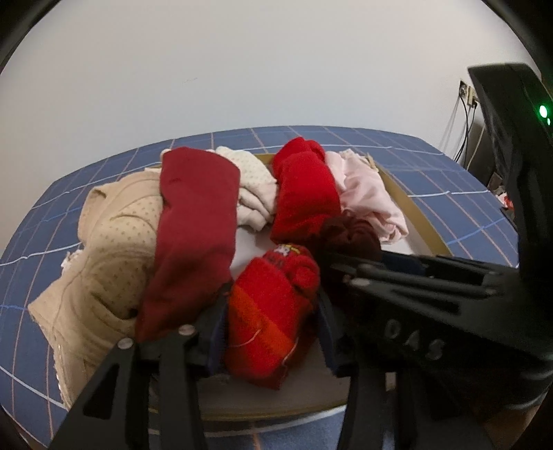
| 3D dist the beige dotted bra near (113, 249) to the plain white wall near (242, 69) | 520 mm |
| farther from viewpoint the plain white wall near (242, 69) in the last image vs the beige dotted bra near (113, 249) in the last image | the plain white wall |
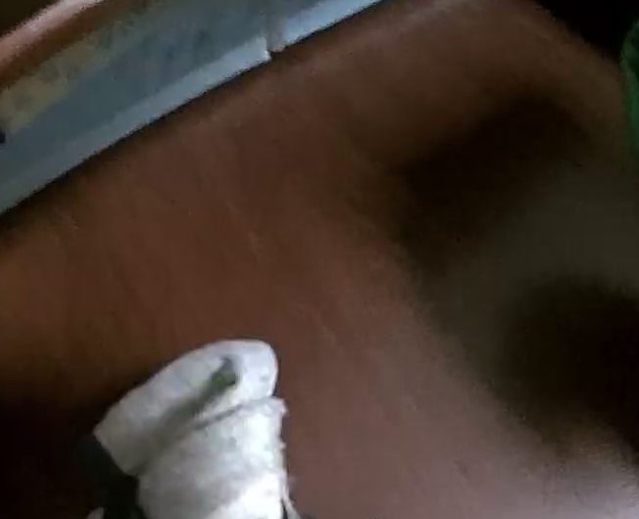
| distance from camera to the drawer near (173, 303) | 180 mm |
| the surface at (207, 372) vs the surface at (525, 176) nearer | the surface at (207, 372) |
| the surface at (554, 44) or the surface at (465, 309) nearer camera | the surface at (465, 309) |
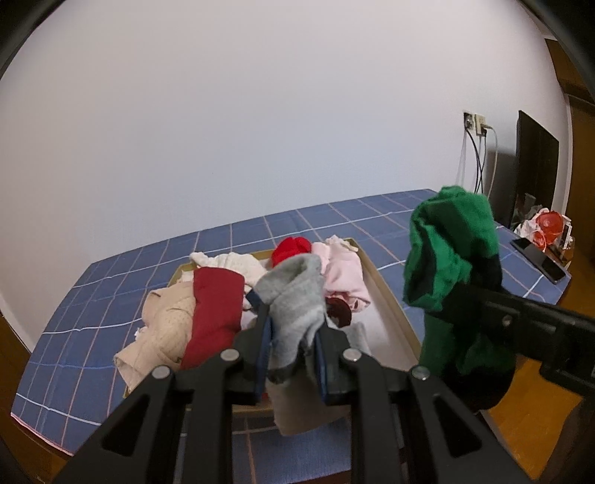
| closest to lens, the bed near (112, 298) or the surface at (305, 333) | the surface at (305, 333) |
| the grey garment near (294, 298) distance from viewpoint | 109 mm |
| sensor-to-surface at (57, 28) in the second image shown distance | 95 mm |
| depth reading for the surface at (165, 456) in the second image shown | 108 mm |
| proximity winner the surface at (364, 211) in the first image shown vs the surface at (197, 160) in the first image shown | the surface at (197, 160) in the first image shown |
